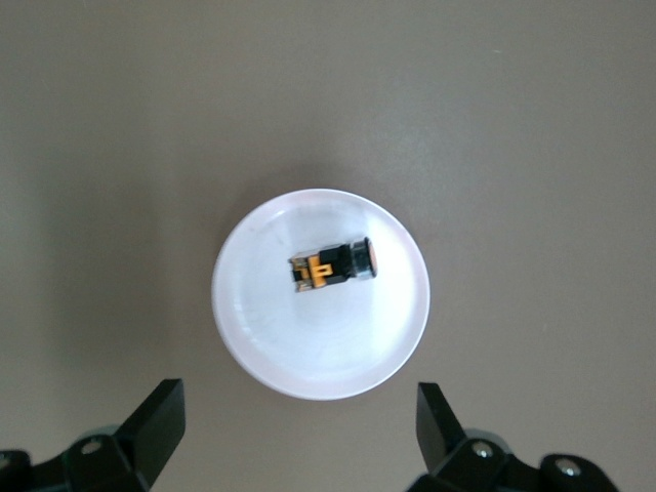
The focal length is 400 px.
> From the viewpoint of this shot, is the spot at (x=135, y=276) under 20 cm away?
Nope.
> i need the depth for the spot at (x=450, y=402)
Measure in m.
About 0.36 m.
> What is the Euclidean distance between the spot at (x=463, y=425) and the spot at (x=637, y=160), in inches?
About 11 in.
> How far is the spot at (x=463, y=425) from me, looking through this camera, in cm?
About 37 cm.
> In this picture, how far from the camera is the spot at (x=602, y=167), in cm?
About 33 cm.
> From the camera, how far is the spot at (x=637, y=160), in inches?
About 13 in.
